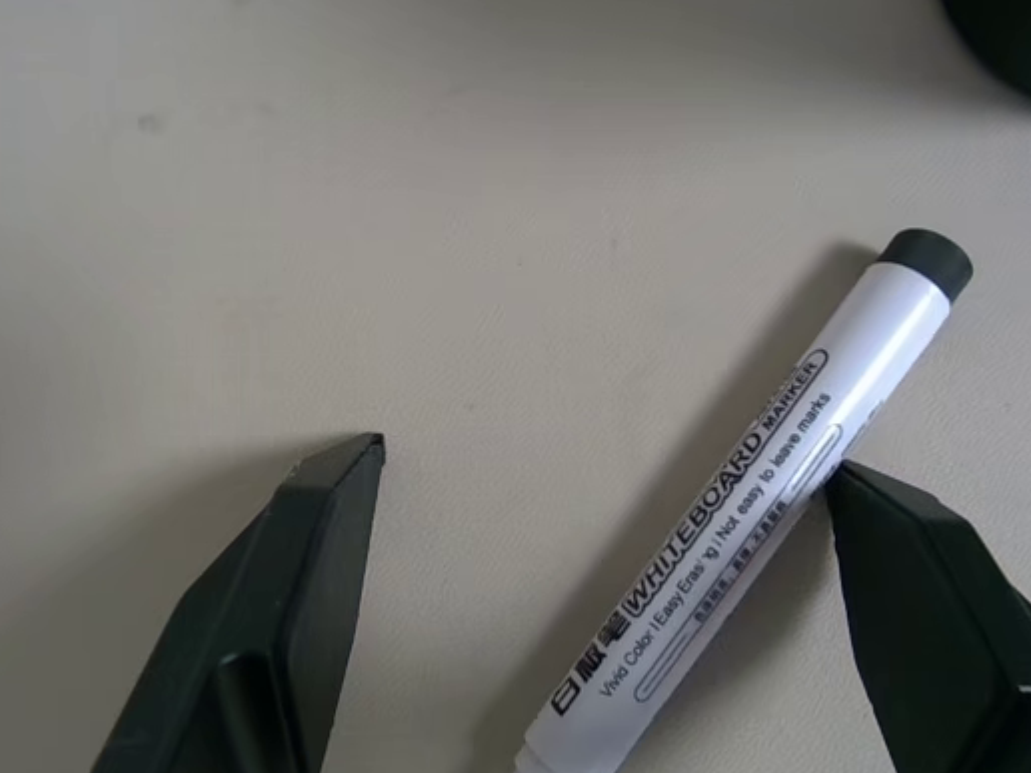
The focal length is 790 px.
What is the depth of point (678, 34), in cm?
12.8
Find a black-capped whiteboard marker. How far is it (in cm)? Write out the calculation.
Pixel: (738, 532)
Edges: (700, 496), (774, 550)
Size in pixels = √((774 - 700)² + (550 - 496)²) = 92 px
True size ≈ 1.3 cm
Distance from the camera = focal length · true size / size in pixels = 790 · 1.3 / 92 = 11.2 cm
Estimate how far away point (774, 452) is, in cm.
11.6
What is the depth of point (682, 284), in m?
0.12
